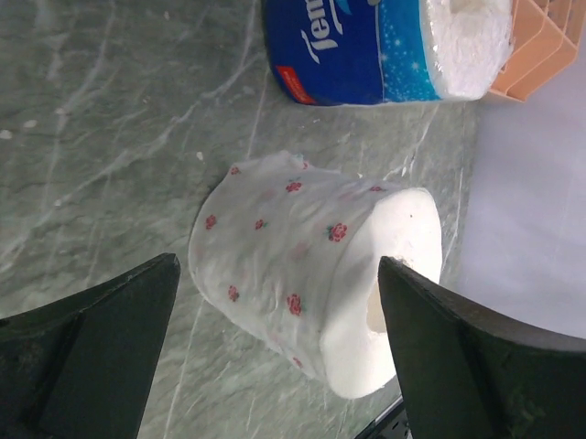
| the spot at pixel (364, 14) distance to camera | 17 cm |
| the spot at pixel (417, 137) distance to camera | 39 cm |
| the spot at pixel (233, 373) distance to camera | 27 cm |
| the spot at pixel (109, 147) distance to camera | 18 cm |
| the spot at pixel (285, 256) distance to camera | 16 cm |
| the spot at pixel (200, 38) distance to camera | 20 cm |
